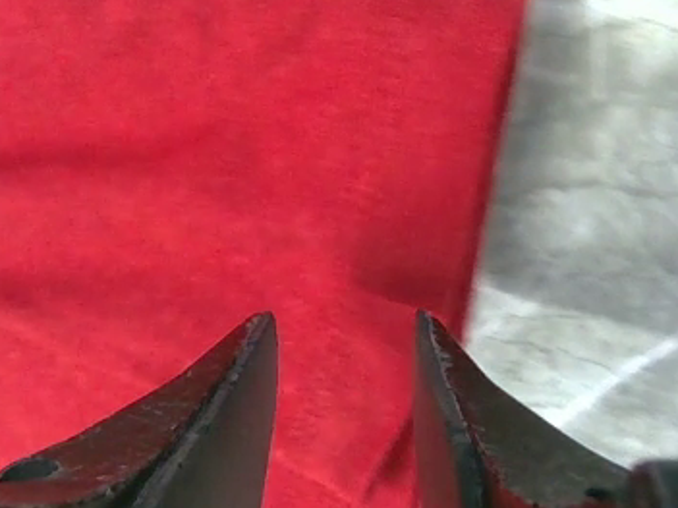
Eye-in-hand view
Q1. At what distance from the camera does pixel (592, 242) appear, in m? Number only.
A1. 0.149

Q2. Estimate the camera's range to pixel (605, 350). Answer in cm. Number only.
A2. 15.8

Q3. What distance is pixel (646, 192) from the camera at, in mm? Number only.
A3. 141

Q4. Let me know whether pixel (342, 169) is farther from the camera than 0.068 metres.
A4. Yes.

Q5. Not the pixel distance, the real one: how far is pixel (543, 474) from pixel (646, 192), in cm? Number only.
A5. 8.3

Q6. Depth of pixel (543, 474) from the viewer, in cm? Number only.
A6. 7.4

